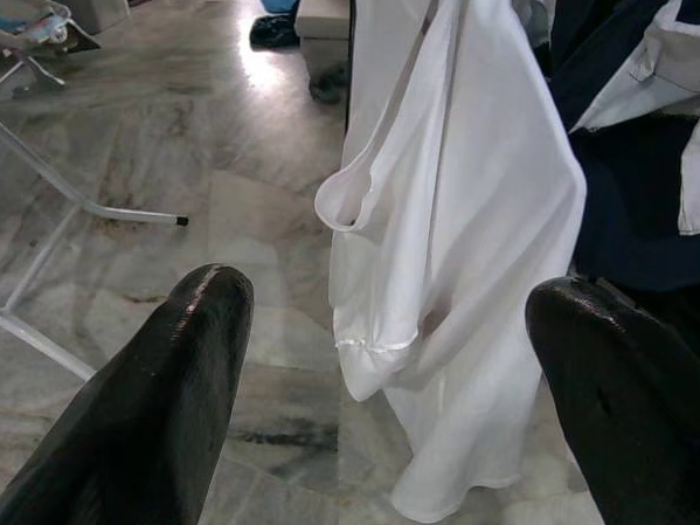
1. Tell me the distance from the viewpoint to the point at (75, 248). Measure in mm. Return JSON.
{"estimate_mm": 1140}
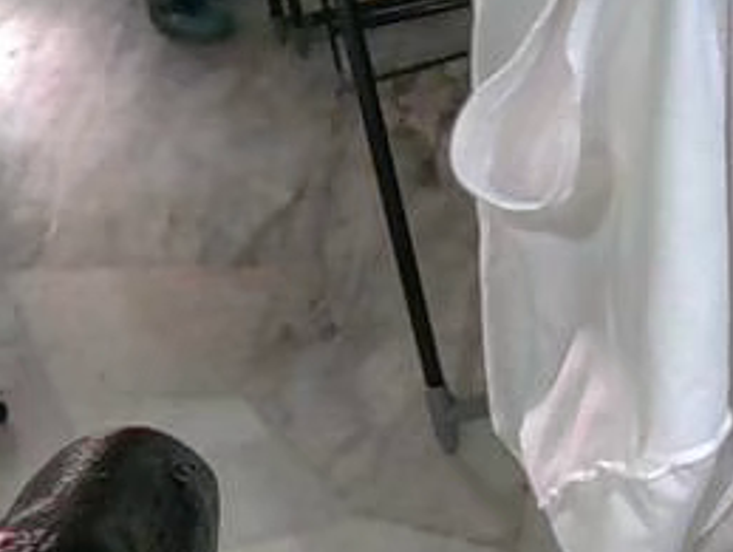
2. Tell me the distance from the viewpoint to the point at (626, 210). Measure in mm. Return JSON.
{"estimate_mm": 468}
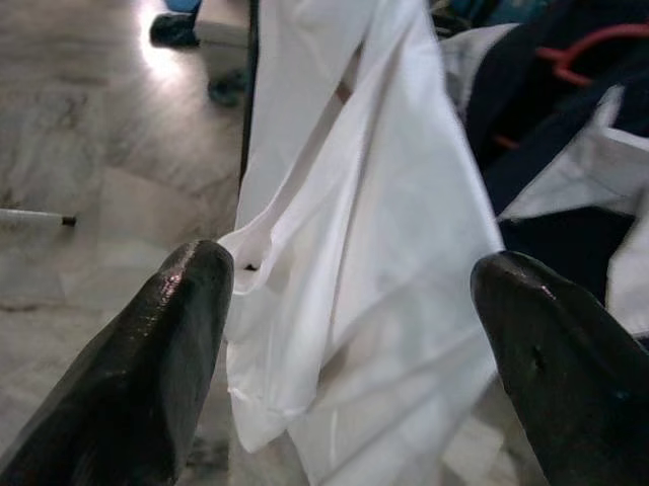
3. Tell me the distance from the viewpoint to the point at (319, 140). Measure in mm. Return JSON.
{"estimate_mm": 294}
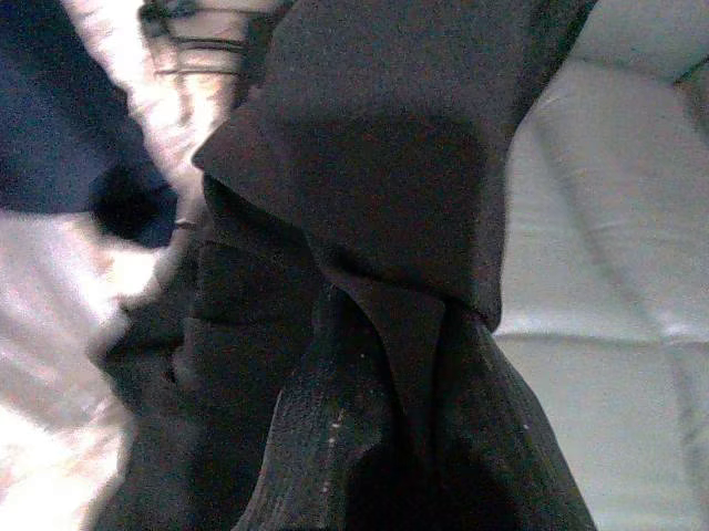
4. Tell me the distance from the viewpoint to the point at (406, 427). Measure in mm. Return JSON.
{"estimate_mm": 64}
